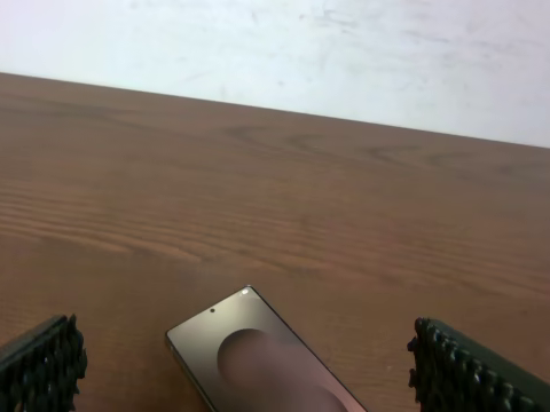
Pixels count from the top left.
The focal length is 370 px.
How far into the scene is the spot at pixel (x=236, y=140), counting from the camera? Answer in a sentence. The depth of the spot at pixel (x=236, y=140) is 50.3 cm.
In this picture, how far from the camera is the spot at pixel (x=484, y=263)? Answer in a sentence. Looking through the camera, the spot at pixel (x=484, y=263) is about 38.2 cm away.
What is the distance between the camera and the spot at pixel (x=2, y=92)? Answer in a sentence. The distance between the lens and the spot at pixel (x=2, y=92) is 51.0 cm.
Out of the spot at pixel (x=386, y=287) and the spot at pixel (x=303, y=155), which one is the farther away? Answer in a sentence. Comparing how far the spot at pixel (x=386, y=287) and the spot at pixel (x=303, y=155) are from the camera, the farther is the spot at pixel (x=303, y=155).
Could you estimate how far the spot at pixel (x=351, y=23) is from the camera? Answer in a sentence. The range from the camera to the spot at pixel (x=351, y=23) is 52.9 cm.
what is distance of the spot at pixel (x=276, y=357) to the camera
Answer in a sentence. The distance from the camera to the spot at pixel (x=276, y=357) is 25.5 cm.
How far would I have to move to get from the spot at pixel (x=386, y=287) to the spot at pixel (x=303, y=155) in a straight line? Answer in a sentence. The spot at pixel (x=386, y=287) and the spot at pixel (x=303, y=155) are 22.3 cm apart.
